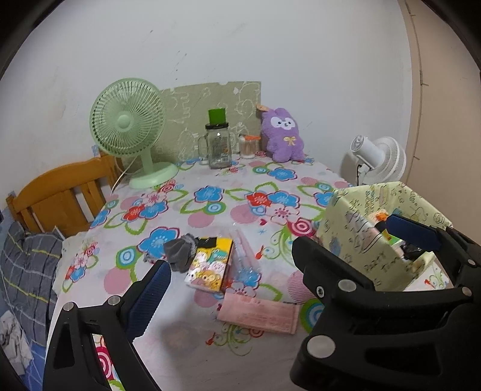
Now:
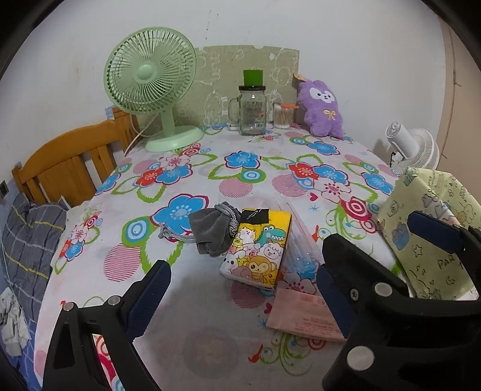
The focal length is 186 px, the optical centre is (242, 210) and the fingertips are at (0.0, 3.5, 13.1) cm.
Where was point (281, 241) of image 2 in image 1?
[224, 259]
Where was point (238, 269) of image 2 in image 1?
[196, 280]
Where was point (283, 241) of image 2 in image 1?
[226, 259]
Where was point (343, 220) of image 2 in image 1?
[286, 239]
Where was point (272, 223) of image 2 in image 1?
[218, 247]
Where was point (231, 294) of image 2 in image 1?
[193, 298]
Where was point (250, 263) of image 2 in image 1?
[203, 276]
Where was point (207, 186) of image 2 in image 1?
[179, 220]
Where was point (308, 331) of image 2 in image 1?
[246, 322]
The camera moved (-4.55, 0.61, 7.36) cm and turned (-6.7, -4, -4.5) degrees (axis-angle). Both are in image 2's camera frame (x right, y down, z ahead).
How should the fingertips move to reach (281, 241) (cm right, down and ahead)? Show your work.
Same point in image 1: (224, 259)
Lens distortion: small
Corrected for the turn = (224, 259) rotated by (6.7, 4, 4.5) degrees = (234, 235)
Shift in x = 234 - 281 = -47 px
Pixels from centre = 234 - 242 = -8 px
Depth = (focal length * move right - pixels from centre * move ahead) / shift = (186 * (-4.55) - (-8) * 7.36) / (-47) = (-846.3 - (-58.88)) / (-47) = -787.42 / (-47) = 16.8 cm
Right of the camera ≈ 3.6 cm
Down from the camera ≈ 2.9 cm
From the fingertips = (right, down, depth) - fingertips = (3.6, 2.9, 16.8) - (0.0, 3.5, 13.1) = (3.6, -0.6, 3.7) cm
Is that point where the fingertips would close? no
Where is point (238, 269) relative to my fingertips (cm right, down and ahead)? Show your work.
Same point in image 1: (196, 280)
Lens distortion: too large to triangulate
Depth ≈ 15.6 cm
Right of the camera ≈ -0.3 cm
Down from the camera ≈ 5.2 cm
From the fingertips = (right, down, depth) - fingertips = (-0.3, 5.2, 15.6) - (0.0, 3.5, 13.1) = (-0.3, 1.7, 2.5) cm
Is that point where the fingertips would close? no
